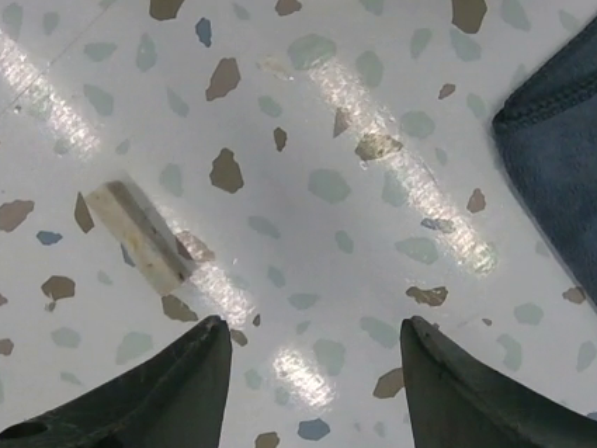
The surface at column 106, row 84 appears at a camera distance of 0.25 metres.
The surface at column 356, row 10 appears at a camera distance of 0.24 metres.
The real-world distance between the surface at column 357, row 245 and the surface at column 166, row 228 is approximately 0.09 metres.
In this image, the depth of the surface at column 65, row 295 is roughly 0.26 metres.
